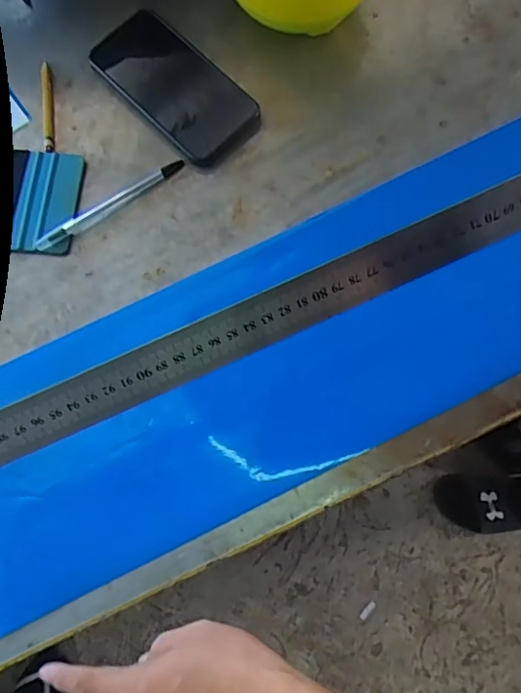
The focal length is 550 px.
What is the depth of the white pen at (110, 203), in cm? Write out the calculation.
Opposite edges: (34, 249), (184, 164)
Physical size across the view: about 15.3 cm
Size in pixels = sqrt((184 - 34)^2 + (249 - 164)^2) = 172 px
Depth = focal length * physical size / size in pixels = 550 * 15.3 / 172 = 48.9 cm
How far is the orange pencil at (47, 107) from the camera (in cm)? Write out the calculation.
Opposite edges: (45, 62), (50, 152)
Physical size across the view: about 8.6 cm
Size in pixels = sqrt((50 - 45)^2 + (152 - 62)^2) = 90 px
Depth = focal length * physical size / size in pixels = 550 * 8.6 / 90 = 52.6 cm
